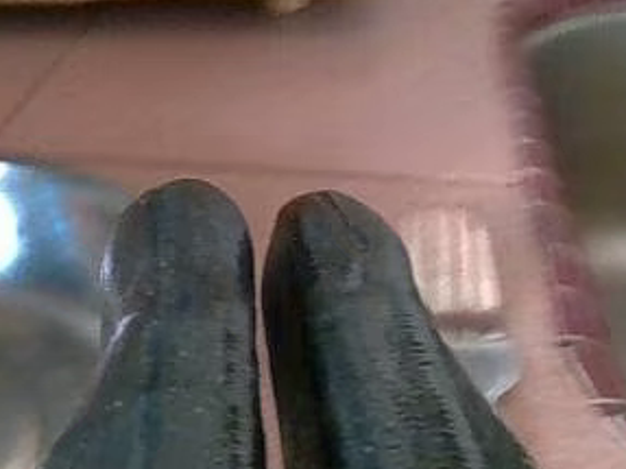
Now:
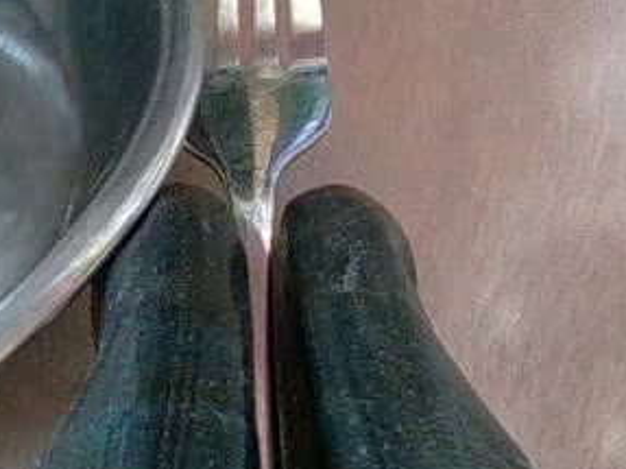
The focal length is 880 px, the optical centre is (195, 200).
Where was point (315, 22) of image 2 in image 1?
hidden
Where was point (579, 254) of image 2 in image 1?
hidden
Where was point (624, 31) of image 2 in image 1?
hidden
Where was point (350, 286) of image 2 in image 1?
on the gripper
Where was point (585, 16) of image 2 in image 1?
hidden
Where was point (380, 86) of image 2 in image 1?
hidden
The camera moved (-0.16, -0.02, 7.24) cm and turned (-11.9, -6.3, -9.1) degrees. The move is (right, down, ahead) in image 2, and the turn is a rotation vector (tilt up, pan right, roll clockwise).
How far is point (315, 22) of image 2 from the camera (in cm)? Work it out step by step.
Same point in image 1: hidden, so can't triangulate
Estimated depth ≈ 13.9 cm
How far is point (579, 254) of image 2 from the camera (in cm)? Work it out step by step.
Same point in image 1: hidden, so can't triangulate
Estimated depth ≈ 13.8 cm
